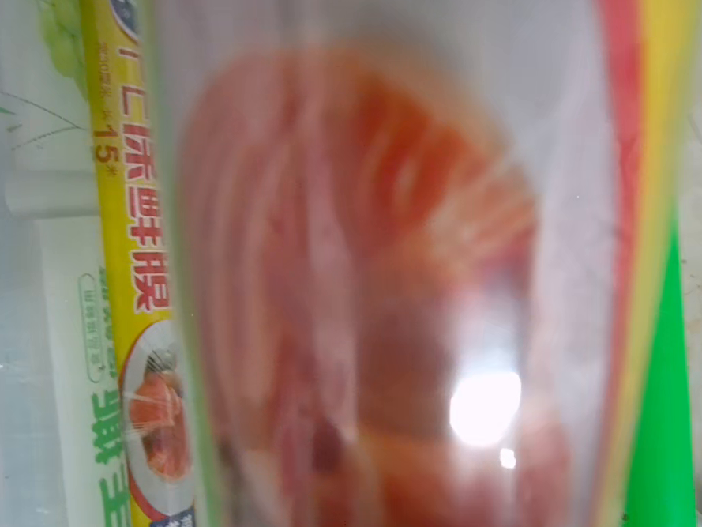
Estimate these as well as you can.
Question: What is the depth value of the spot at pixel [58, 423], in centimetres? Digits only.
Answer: 15.4

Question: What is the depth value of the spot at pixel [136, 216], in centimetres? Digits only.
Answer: 19.3

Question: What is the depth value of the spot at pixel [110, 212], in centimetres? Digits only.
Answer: 18.9

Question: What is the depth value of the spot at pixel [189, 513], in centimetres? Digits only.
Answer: 19.7

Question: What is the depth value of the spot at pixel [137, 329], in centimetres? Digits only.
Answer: 19.0

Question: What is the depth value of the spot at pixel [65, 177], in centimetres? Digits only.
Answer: 15.9

